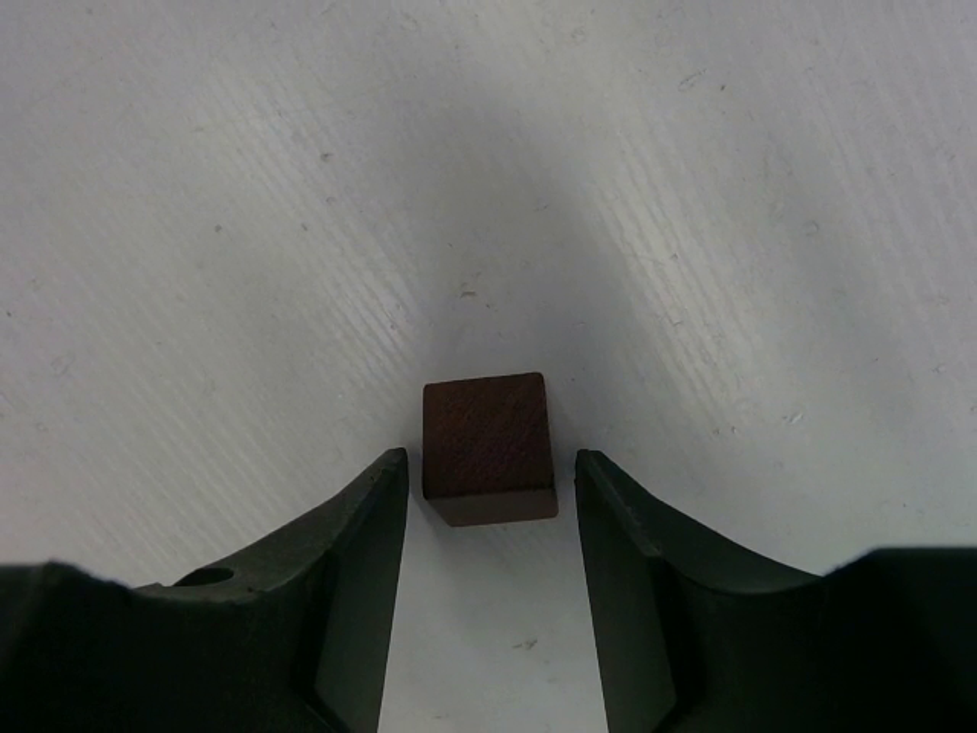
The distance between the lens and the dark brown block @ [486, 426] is fourteen centimetres.
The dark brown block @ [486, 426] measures three centimetres across.
